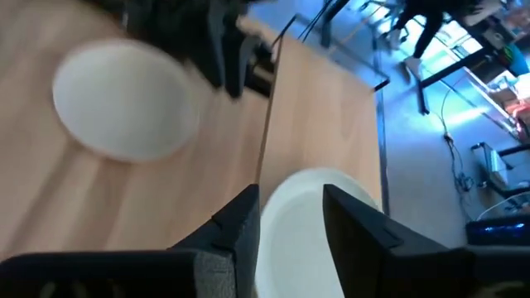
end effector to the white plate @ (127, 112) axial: 11.1 inches
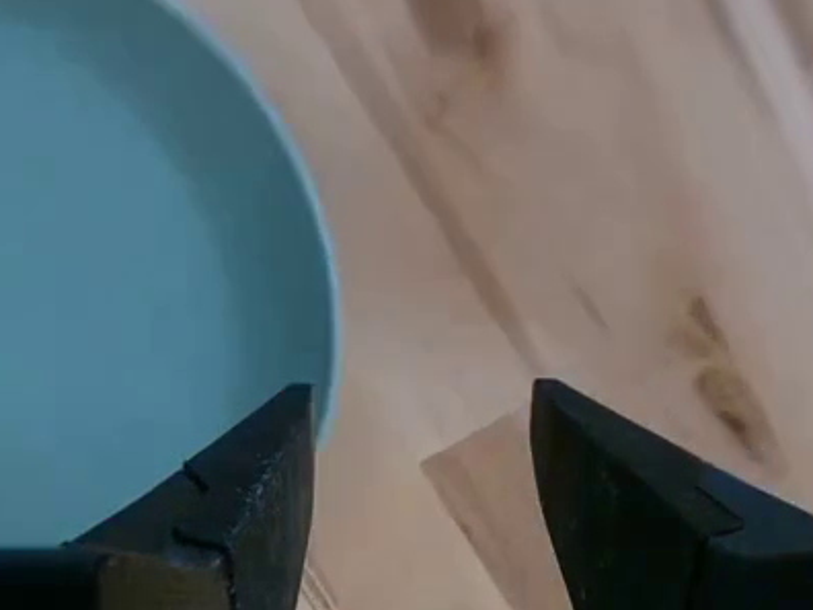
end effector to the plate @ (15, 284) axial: 2.9 inches
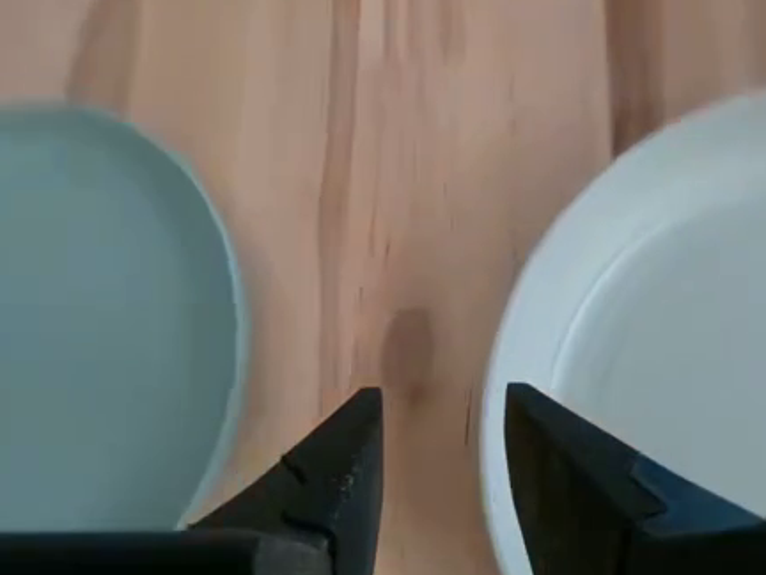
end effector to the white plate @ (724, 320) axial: 2.5 inches
